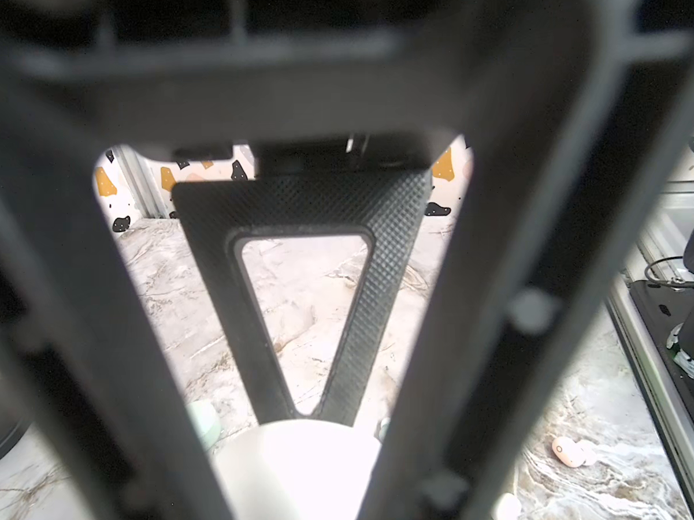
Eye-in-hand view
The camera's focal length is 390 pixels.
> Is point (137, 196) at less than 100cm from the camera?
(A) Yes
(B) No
A
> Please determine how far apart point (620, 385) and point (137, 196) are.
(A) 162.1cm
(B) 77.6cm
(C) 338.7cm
B
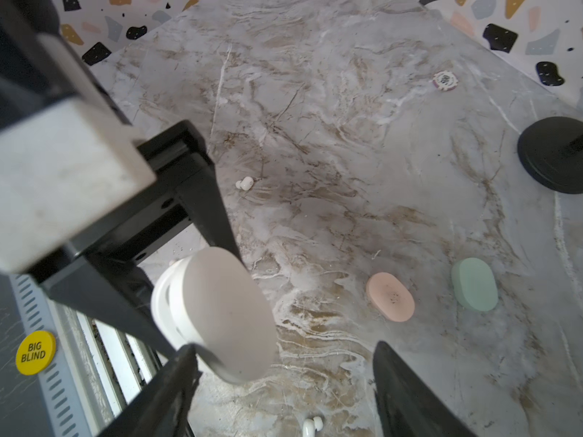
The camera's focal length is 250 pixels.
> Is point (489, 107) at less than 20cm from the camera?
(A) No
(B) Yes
A
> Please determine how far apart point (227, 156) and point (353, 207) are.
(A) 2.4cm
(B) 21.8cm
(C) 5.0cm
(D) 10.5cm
B
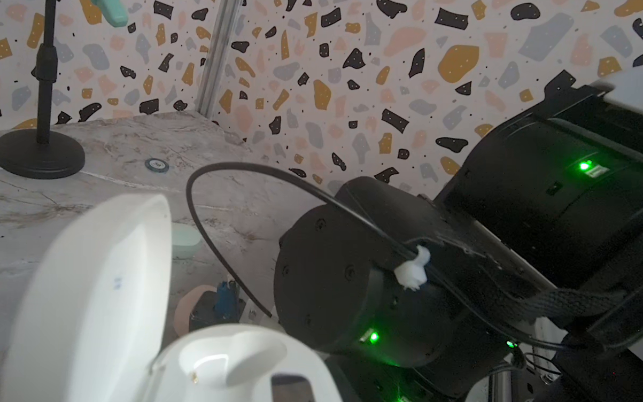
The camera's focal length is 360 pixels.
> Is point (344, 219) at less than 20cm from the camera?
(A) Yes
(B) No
A
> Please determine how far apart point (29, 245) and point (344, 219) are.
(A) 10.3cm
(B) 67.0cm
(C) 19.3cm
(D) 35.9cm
D
